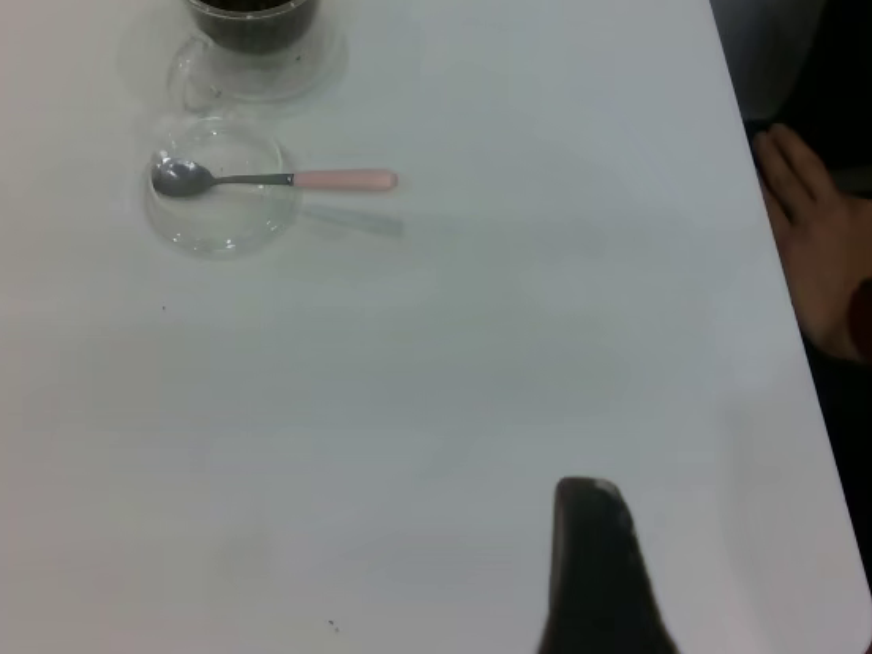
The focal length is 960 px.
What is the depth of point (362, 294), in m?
0.52
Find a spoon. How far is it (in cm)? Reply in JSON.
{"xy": [179, 179], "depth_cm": 54.0}
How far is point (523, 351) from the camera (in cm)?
50.4
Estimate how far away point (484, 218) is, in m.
0.54
